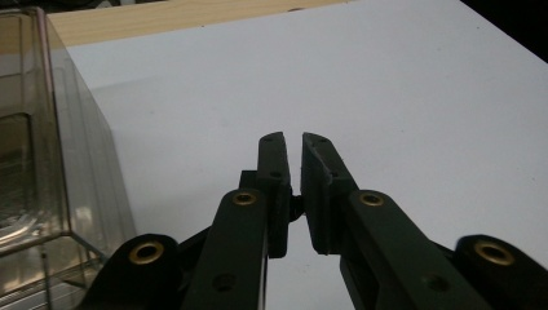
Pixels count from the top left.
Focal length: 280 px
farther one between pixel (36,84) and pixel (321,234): pixel (36,84)
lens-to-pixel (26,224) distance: 8.4 centimetres
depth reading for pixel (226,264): 5.4 centimetres
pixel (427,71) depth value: 31.7 centimetres
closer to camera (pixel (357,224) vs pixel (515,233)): pixel (357,224)
